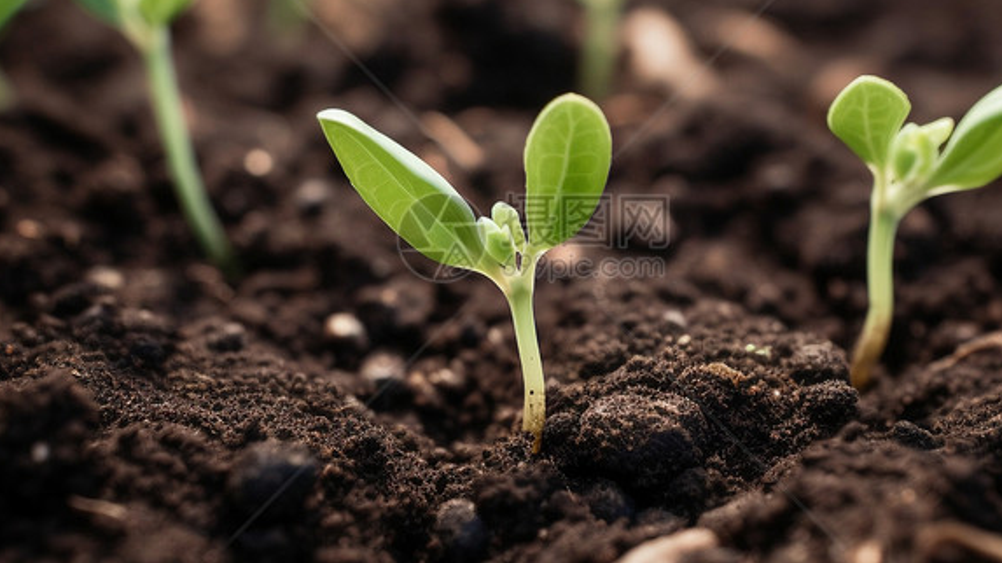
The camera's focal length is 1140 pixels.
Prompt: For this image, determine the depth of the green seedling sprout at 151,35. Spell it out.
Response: One hundred forty-four millimetres

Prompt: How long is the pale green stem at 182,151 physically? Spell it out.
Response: Thirty-three millimetres

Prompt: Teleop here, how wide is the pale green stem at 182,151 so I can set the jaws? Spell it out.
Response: Four millimetres

